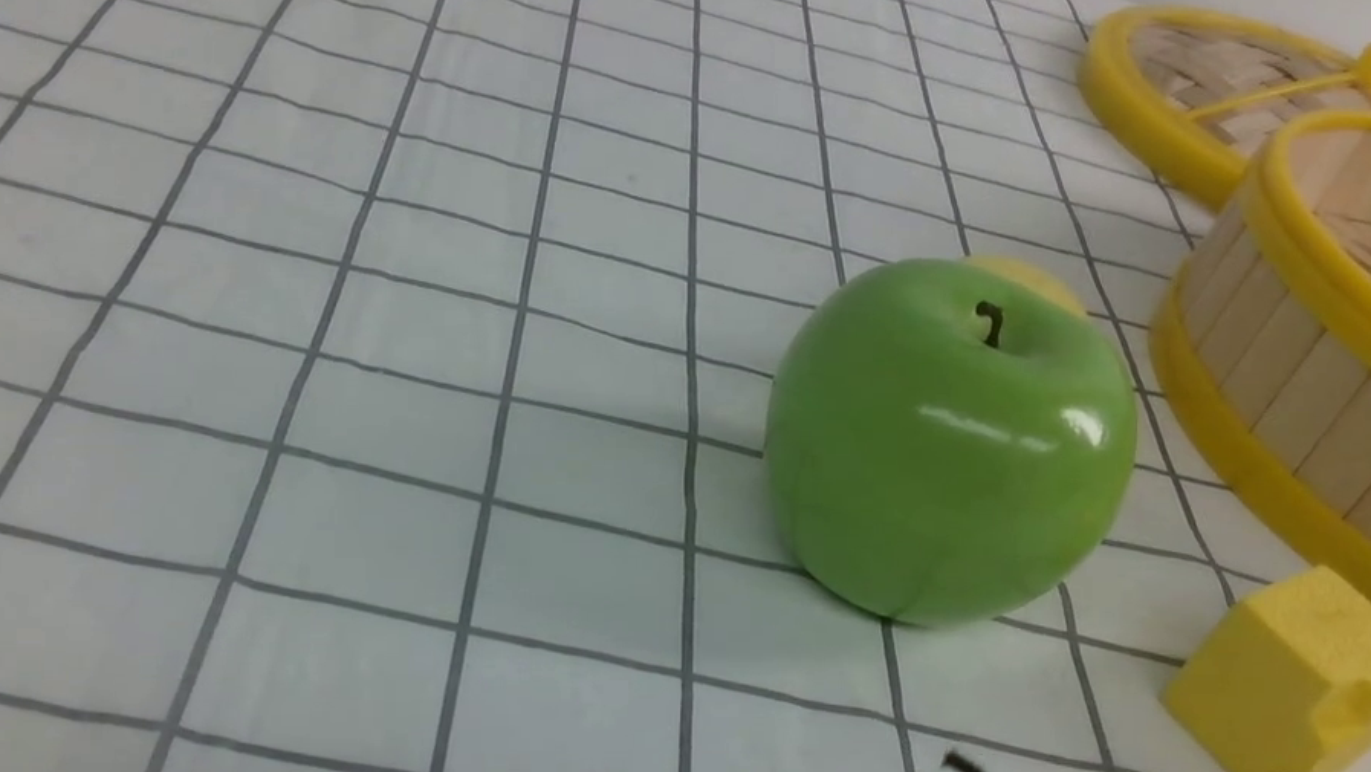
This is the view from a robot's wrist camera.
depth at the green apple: 28 cm
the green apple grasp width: 8 cm
